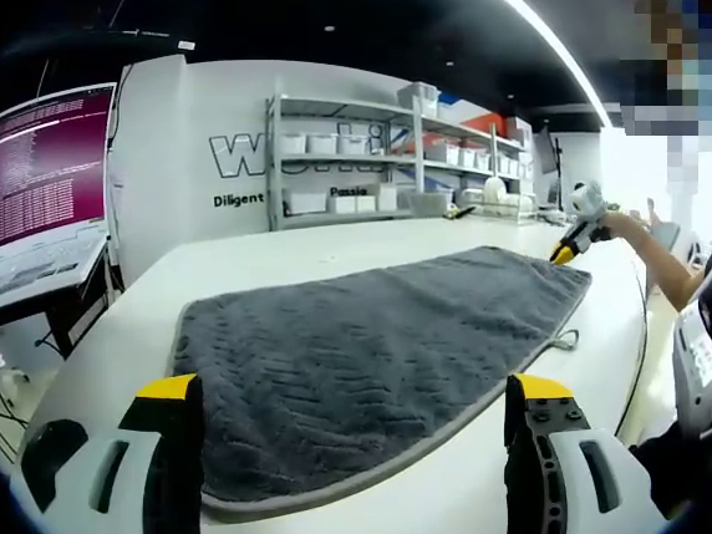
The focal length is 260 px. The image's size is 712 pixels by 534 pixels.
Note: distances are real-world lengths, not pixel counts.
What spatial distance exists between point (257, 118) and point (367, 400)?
2906mm

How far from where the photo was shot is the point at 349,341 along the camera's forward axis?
24.9 cm

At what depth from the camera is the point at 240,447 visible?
118 mm

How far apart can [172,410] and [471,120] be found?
16.481ft

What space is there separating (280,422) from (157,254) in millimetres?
2644

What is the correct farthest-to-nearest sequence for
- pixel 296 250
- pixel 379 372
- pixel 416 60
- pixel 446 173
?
pixel 446 173 → pixel 416 60 → pixel 296 250 → pixel 379 372

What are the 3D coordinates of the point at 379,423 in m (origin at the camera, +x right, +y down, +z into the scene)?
(0.015, 0.100, 0.147)

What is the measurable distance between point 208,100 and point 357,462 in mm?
3020

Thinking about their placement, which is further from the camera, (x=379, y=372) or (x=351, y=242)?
(x=351, y=242)

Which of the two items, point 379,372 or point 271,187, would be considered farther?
point 271,187

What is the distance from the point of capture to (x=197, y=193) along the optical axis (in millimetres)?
2190

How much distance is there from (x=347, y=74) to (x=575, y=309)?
3.44 metres

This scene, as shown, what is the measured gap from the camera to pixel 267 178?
2.52 metres

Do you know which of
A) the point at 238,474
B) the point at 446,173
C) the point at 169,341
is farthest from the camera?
the point at 446,173

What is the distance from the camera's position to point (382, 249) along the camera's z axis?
67.2cm

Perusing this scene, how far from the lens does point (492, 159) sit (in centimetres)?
322.0

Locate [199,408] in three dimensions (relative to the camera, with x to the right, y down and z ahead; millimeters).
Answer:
(-69, 63, 90)

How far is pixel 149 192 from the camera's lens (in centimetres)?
185.6

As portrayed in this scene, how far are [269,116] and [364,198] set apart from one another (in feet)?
4.51

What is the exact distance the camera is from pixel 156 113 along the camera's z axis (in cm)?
169.3

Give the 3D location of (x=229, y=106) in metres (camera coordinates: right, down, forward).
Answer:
(-1.306, -1.663, 2.137)

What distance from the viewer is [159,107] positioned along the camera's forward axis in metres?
1.70
